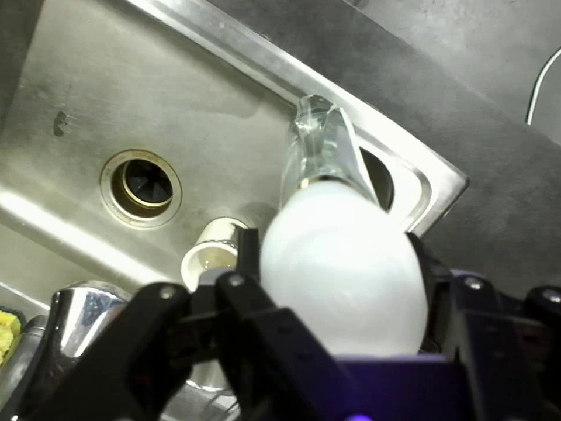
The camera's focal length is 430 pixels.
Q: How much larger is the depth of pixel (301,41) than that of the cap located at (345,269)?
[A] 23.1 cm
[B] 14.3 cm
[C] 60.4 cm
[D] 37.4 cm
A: [A] 23.1 cm
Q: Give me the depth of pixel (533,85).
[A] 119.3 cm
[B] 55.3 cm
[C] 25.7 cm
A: [A] 119.3 cm
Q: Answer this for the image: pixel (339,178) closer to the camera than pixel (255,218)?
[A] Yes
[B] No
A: [A] Yes
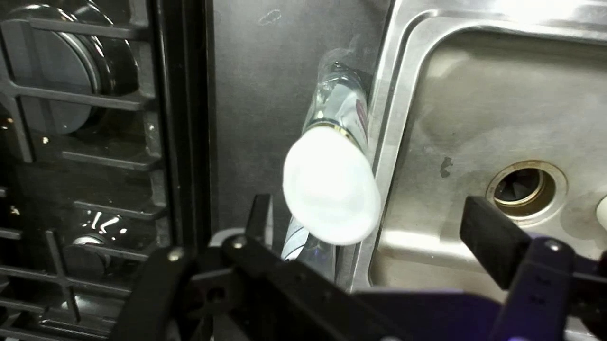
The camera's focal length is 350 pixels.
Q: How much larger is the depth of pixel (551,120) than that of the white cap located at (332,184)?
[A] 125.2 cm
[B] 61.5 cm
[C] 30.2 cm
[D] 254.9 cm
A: [C] 30.2 cm
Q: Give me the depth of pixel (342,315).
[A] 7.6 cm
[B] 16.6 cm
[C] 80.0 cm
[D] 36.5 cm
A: [A] 7.6 cm
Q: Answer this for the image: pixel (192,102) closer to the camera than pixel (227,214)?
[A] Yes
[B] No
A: [A] Yes
